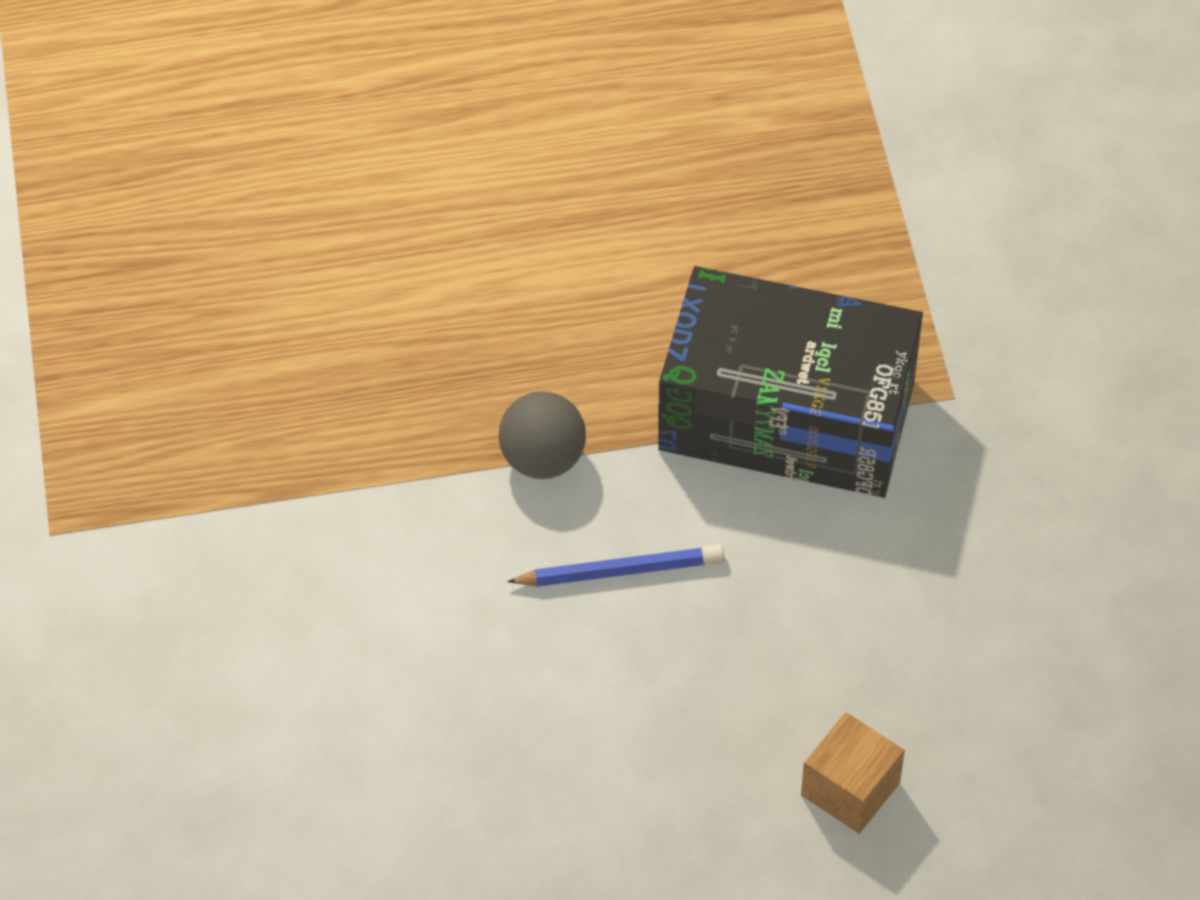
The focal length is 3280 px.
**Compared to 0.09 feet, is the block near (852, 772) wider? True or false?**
true

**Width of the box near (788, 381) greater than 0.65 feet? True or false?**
false

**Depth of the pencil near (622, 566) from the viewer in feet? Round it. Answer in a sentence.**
The pencil near (622, 566) appears at a camera distance of 5 feet.

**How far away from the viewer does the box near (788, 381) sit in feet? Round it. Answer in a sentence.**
The distance from the camera to the box near (788, 381) is 5 feet.

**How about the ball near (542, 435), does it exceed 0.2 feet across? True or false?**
false

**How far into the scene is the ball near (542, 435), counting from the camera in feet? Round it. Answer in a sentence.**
The distance between the camera and the ball near (542, 435) comes out to 5 feet.

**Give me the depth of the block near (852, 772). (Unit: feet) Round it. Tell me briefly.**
The block near (852, 772) is at a depth of 5 feet.

